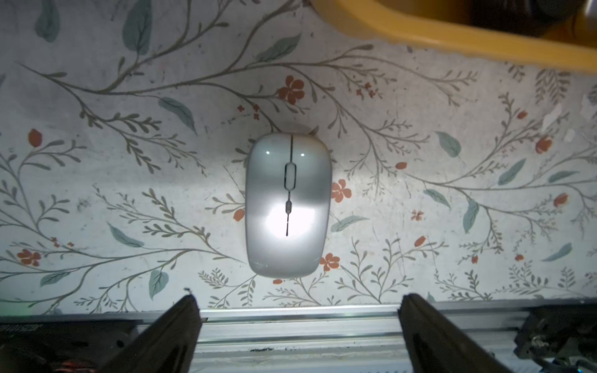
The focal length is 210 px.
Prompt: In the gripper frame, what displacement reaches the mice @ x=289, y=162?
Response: left 0.005 m, up 0.044 m, forward 0.055 m

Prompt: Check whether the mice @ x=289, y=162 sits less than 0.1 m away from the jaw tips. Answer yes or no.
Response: yes

